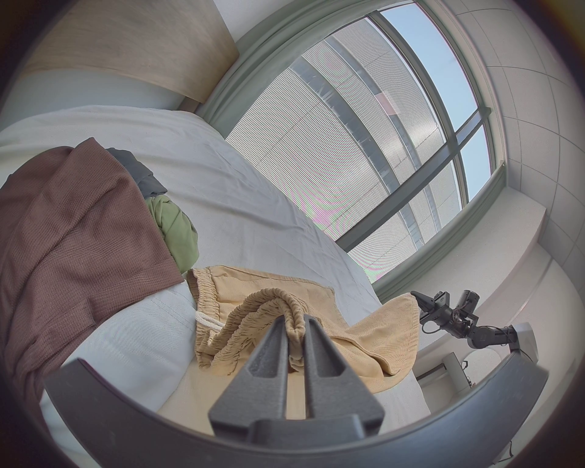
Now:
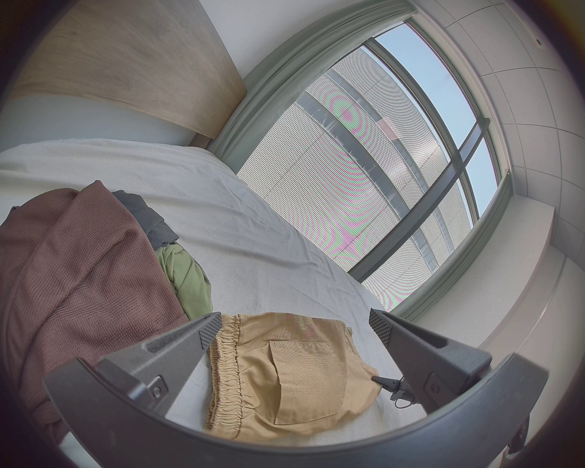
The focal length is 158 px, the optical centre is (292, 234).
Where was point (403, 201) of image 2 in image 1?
[396, 178]
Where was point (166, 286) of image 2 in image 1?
[155, 230]
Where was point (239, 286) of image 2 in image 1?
[225, 240]
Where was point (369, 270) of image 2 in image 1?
[355, 241]
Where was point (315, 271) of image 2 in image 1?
[302, 235]
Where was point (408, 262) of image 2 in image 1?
[394, 236]
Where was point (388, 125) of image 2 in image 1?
[387, 100]
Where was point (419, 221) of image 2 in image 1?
[408, 197]
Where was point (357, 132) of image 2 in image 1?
[354, 104]
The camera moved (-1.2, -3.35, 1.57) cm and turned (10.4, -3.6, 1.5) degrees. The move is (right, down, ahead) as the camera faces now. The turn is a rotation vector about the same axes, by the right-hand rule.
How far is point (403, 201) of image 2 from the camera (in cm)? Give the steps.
In image 1: (396, 178)
Lens distortion: too large to triangulate
Depth ≈ 124.0 cm
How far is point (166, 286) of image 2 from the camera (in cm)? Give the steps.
In image 1: (155, 230)
Lens distortion: too large to triangulate
Depth ≈ 15.1 cm
